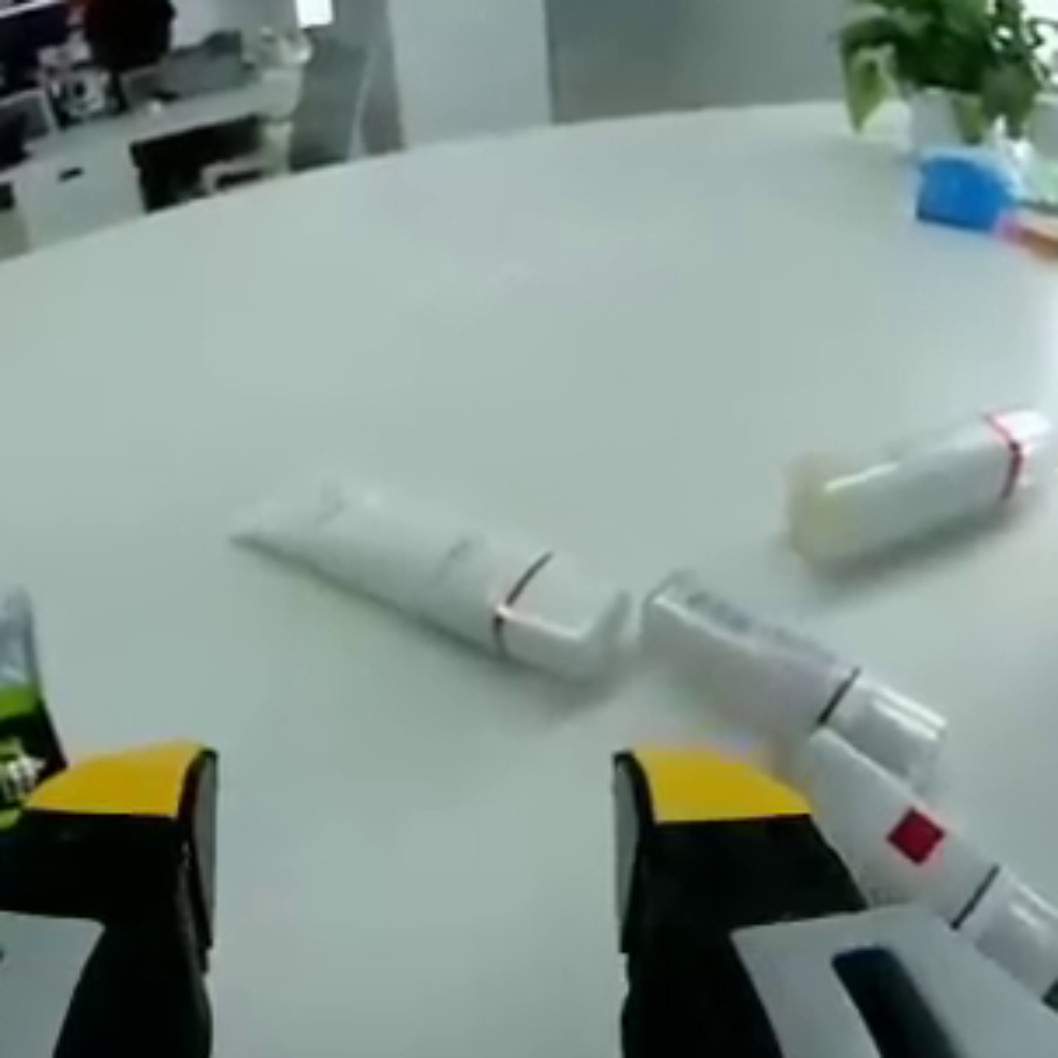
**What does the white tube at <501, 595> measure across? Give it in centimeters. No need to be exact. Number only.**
4

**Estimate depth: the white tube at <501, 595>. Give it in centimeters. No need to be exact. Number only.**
27

